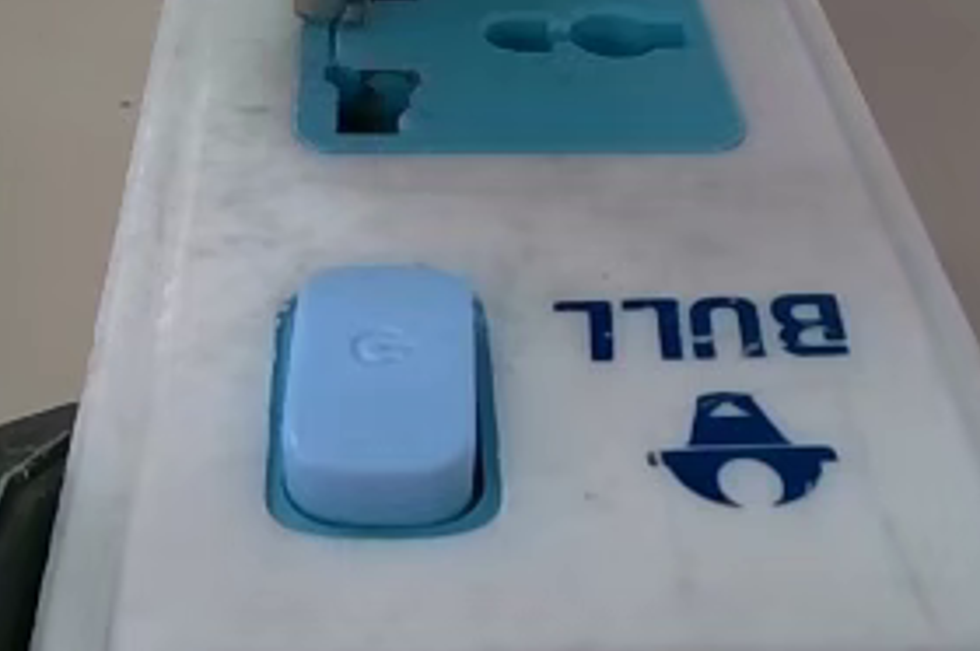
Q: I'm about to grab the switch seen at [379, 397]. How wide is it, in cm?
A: 1
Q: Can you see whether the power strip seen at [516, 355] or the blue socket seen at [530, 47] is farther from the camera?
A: blue socket
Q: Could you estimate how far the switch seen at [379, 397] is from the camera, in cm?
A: 7
